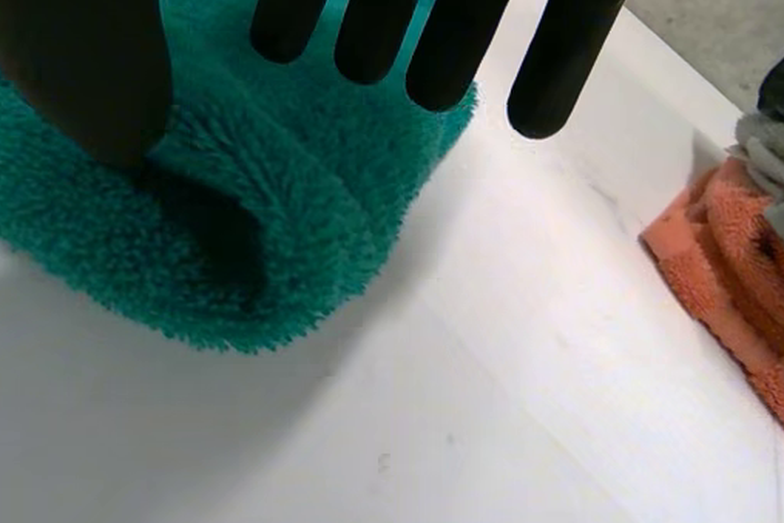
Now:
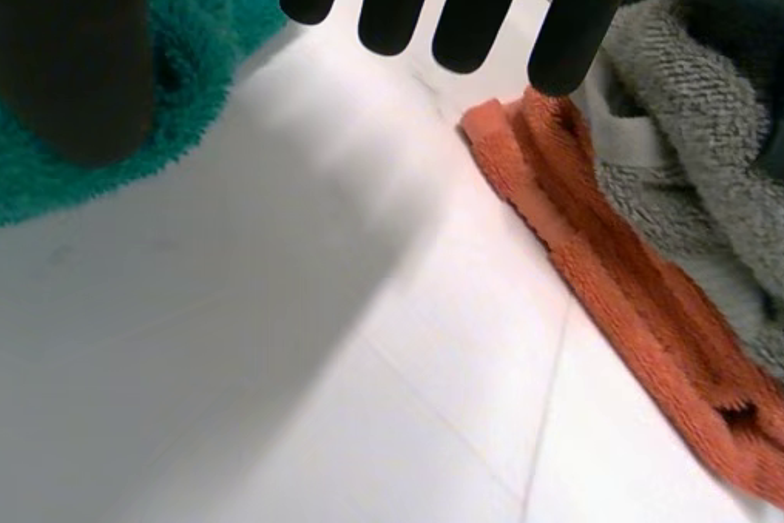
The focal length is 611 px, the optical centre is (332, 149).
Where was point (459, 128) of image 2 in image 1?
[642, 242]
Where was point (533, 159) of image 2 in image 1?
[724, 279]
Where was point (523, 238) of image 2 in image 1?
[725, 364]
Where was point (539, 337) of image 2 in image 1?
[760, 478]
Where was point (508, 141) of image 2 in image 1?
[699, 260]
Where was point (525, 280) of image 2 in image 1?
[735, 413]
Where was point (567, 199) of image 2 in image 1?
[765, 322]
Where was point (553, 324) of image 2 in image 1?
[769, 462]
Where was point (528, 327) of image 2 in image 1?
[748, 468]
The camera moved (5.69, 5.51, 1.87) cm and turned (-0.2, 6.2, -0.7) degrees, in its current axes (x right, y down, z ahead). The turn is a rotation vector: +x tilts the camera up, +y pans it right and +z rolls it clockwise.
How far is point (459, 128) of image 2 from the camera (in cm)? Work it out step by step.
Same point in image 1: (642, 242)
Lens distortion: small
Corrected for the turn = (642, 242) rotated by (0.2, -6.2, 0.7) degrees = (562, 239)
Shift in y = 239 − 128 = 111 px
Pixels from centre = 239 − 149 = 90 px
Depth = (focal length × move down − pixels from centre × move ahead) / shift = (611 × 5.51 − 90 × 1.87) / 111 = (3366.61 − 168.3) / 111 = 3198.31 / 111 = 28.8 cm
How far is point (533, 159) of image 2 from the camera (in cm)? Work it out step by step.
Same point in image 1: (724, 279)
Lens distortion: small
Corrected for the turn = (724, 279) rotated by (0.2, -6.2, 0.7) degrees = (635, 273)
Shift in y = 273 − 159 = 114 px
Pixels from centre = 273 − 149 = 124 px
Depth = (focal length × move down − pixels from centre × move ahead) / shift = (611 × 5.51 − 124 × 1.87) / 114 = (3366.61 − 231.88) / 114 = 3134.73 / 114 = 27.5 cm
